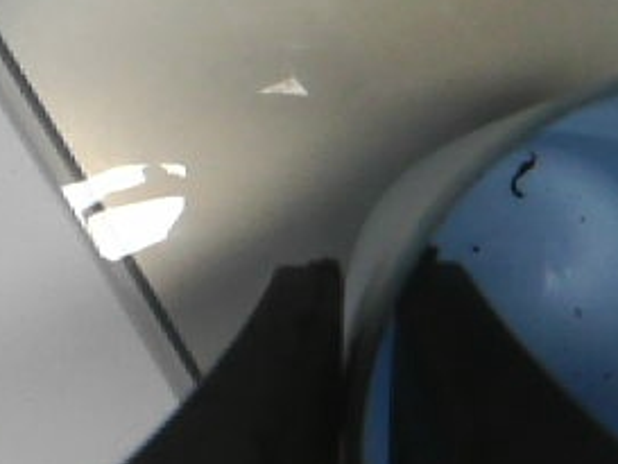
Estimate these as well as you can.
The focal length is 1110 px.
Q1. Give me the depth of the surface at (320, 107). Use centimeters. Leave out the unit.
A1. 20.1

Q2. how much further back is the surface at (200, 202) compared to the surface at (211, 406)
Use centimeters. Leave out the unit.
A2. 10.9

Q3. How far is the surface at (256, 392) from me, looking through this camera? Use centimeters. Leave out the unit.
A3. 9.4

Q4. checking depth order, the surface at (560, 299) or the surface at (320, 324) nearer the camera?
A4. surface at (320, 324)

